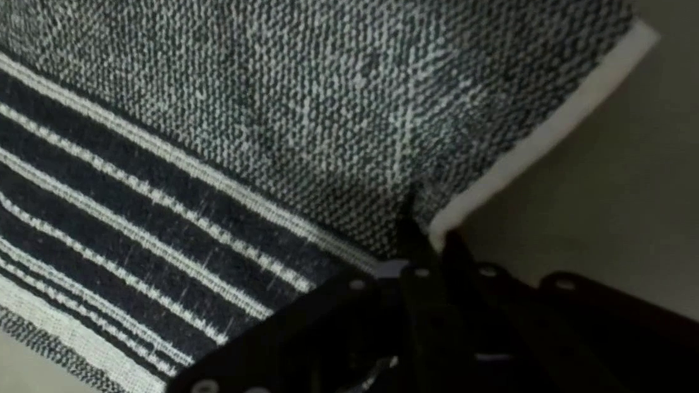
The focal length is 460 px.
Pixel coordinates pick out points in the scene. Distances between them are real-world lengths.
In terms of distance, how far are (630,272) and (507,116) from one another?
75 mm

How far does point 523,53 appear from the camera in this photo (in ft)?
0.471

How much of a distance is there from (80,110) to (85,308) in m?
0.088

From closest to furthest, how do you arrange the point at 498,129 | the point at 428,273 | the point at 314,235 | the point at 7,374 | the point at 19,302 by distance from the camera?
the point at 428,273, the point at 498,129, the point at 314,235, the point at 19,302, the point at 7,374

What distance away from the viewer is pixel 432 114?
0.505 ft

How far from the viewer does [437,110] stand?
0.503 feet

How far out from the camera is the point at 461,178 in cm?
15.5

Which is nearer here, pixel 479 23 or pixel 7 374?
pixel 479 23

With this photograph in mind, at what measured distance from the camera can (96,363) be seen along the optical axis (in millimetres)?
214

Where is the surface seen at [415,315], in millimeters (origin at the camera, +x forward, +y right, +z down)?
(101, 14, 26)

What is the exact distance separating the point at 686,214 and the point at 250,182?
0.156 m

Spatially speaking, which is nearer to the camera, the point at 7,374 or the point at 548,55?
the point at 548,55

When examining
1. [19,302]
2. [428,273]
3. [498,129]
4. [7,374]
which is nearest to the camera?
[428,273]

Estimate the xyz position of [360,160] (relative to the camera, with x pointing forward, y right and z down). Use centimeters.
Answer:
(16.3, 0.4, -1.3)

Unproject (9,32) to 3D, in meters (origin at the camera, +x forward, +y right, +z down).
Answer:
(0.195, -0.142, -0.069)

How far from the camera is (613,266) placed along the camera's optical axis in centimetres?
16.8

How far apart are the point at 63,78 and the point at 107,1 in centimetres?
3.8

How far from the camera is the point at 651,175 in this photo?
0.161 m

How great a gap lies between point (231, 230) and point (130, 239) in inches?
1.88

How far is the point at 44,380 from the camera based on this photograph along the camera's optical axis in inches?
9.33

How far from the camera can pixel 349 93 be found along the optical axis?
158 millimetres

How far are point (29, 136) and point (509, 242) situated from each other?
0.204 meters
